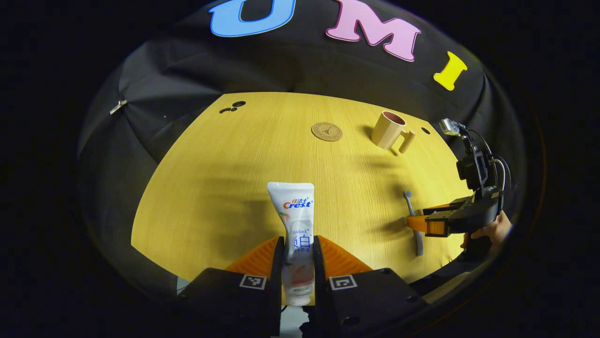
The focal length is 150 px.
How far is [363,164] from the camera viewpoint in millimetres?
338

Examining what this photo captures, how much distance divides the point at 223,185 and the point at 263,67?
1.667 feet

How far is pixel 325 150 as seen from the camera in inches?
14.08

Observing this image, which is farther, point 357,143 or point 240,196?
point 357,143

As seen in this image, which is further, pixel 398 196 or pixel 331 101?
pixel 331 101

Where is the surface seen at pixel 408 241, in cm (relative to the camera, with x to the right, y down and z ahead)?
(22.7, 16.5, 21.8)

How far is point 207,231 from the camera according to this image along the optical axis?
0.212 metres

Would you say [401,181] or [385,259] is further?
[401,181]

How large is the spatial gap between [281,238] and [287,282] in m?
0.050

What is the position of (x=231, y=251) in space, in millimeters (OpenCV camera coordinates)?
(-113, 148, 198)

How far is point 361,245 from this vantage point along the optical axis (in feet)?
0.720

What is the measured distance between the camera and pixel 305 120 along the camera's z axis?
436mm

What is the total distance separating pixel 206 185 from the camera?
0.888ft

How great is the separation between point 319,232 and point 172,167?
15.37 inches

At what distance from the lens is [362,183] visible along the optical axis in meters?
0.303

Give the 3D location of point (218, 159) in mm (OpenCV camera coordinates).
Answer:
(-191, -34, 315)

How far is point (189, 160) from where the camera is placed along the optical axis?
1.004 ft

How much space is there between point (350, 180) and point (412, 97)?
24.36 inches

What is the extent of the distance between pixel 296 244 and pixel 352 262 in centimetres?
5.0

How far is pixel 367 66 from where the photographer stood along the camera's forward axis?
0.386m

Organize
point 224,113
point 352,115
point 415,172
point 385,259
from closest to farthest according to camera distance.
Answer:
point 385,259, point 415,172, point 224,113, point 352,115

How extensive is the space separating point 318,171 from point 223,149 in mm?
239

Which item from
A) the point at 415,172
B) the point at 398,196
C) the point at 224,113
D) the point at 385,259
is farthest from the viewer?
the point at 224,113
